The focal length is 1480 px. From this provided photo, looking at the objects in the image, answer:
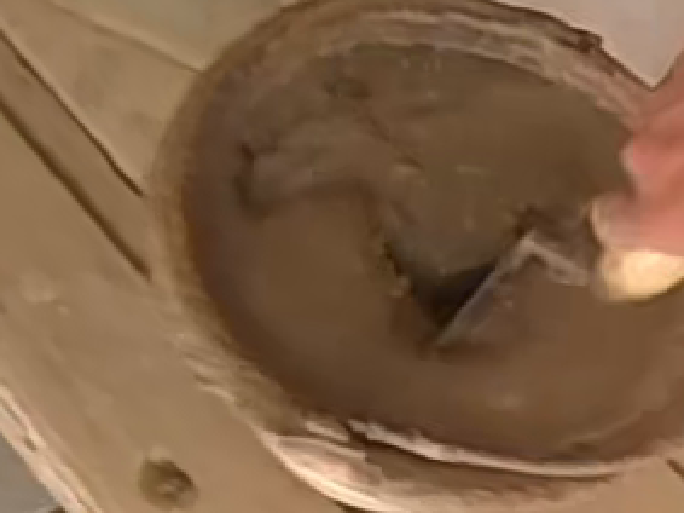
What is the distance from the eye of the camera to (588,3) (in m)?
1.233

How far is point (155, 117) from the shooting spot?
2.747 ft

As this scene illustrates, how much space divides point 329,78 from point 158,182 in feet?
0.388

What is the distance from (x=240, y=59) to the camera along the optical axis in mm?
673

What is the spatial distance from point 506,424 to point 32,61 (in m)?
0.394

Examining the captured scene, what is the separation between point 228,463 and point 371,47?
219mm

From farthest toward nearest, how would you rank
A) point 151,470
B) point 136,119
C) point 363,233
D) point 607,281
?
point 136,119 → point 151,470 → point 363,233 → point 607,281

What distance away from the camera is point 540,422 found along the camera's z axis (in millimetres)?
621

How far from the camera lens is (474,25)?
70.4 cm

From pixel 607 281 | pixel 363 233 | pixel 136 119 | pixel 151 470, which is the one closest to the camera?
pixel 607 281

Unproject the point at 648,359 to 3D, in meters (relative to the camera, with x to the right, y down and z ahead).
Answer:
(0.132, 0.044, 0.637)

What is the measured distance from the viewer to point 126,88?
0.850m

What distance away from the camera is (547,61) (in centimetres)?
70.4

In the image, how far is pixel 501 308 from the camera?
2.099 feet

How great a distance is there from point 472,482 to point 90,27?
0.408 metres

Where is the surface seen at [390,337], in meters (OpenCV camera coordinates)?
(0.021, 0.035, 0.635)

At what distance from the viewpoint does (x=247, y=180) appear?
0.674 metres

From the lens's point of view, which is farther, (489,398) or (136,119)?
(136,119)

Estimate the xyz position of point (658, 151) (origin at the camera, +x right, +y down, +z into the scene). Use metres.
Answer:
(0.107, -0.036, 0.500)

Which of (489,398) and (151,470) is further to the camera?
(151,470)

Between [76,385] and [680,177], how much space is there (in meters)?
0.368

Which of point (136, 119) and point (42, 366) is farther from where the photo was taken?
point (136, 119)

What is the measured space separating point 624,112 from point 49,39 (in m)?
0.353
